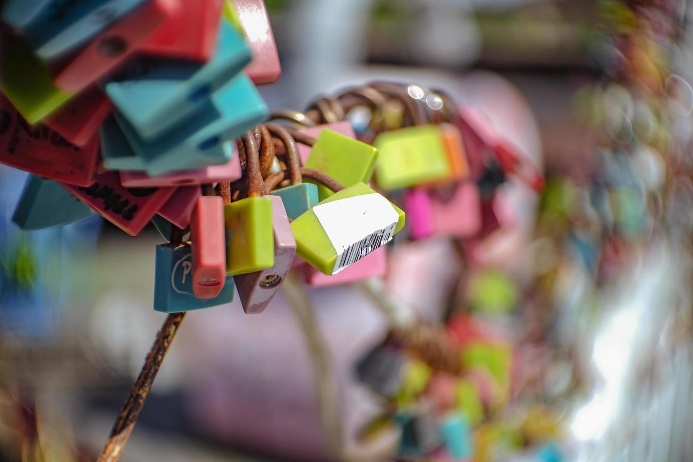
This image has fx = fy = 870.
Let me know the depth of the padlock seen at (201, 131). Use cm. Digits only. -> 25.5
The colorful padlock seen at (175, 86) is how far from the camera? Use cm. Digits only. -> 24.7
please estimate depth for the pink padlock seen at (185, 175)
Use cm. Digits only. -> 26.9
